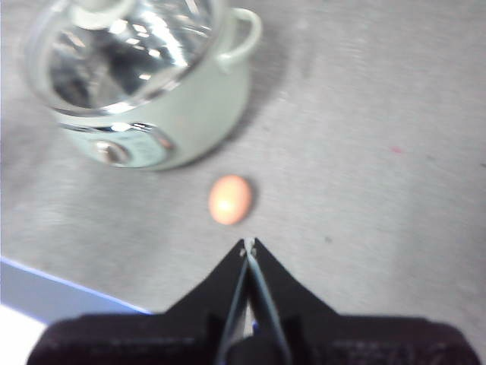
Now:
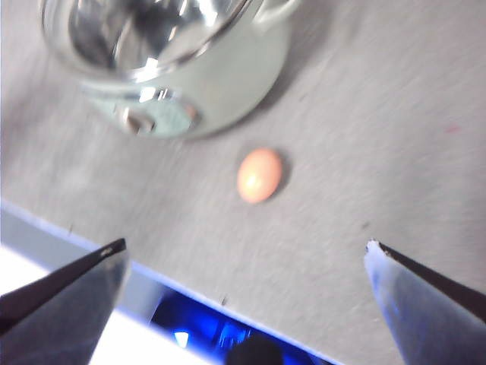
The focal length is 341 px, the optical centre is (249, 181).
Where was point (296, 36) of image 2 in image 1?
[257, 75]
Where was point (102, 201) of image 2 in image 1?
[77, 234]
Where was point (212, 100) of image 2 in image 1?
[183, 133]
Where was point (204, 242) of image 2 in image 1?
[180, 267]
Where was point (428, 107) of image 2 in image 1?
[375, 132]
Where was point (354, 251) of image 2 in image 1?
[320, 264]
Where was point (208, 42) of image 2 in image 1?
[178, 79]
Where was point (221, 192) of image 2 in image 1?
[195, 218]
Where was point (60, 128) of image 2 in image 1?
[34, 167]
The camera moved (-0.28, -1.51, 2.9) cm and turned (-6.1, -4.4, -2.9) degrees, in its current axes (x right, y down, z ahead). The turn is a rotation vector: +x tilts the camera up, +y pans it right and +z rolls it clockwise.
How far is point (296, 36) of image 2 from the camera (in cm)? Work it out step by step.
Match in image 1: (257, 75)
Lens distortion: small
Without the rotation = (257, 75) rotated by (6.1, 4.4, 2.9) degrees = (291, 34)
Shift in x = 291 − 296 = -5 px, too small to triangulate
Depth ≈ 43.6 cm
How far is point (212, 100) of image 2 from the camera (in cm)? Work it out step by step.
Match in image 1: (183, 133)
Lens distortion: small
Without the rotation = (183, 133) rotated by (6.1, 4.4, 2.9) degrees = (212, 93)
Shift in y = 93 − 100 = -7 px, too small to triangulate
Depth ≈ 34.0 cm
